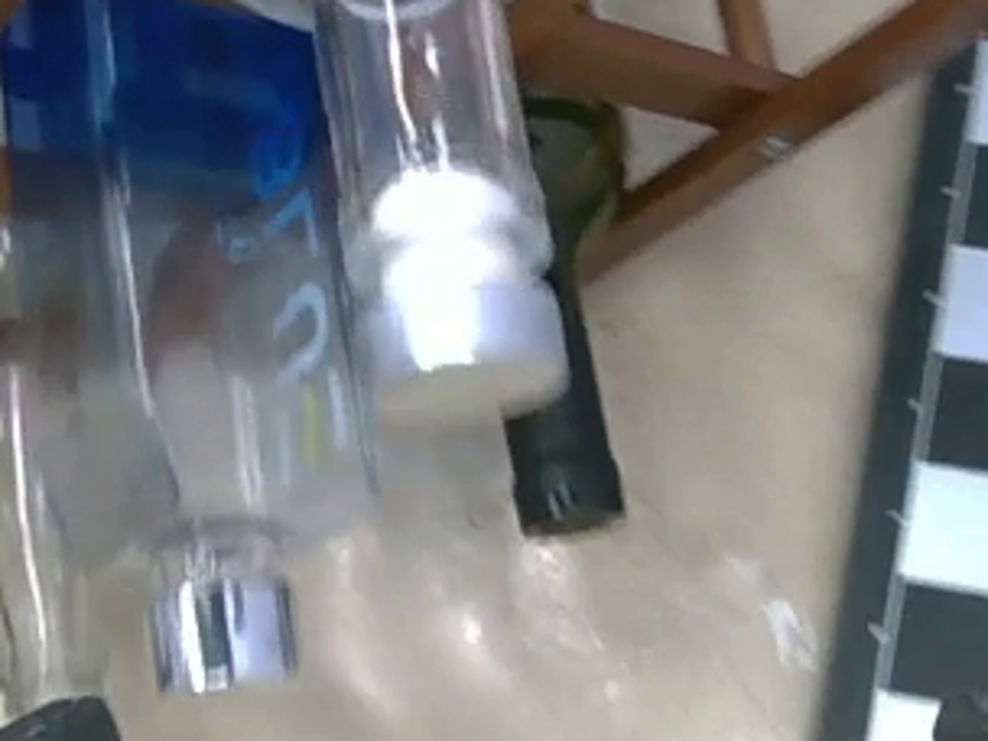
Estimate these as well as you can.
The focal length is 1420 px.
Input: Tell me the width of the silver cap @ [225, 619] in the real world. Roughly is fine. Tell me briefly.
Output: Width-wise, the silver cap @ [225, 619] comes in at 30 millimeters.
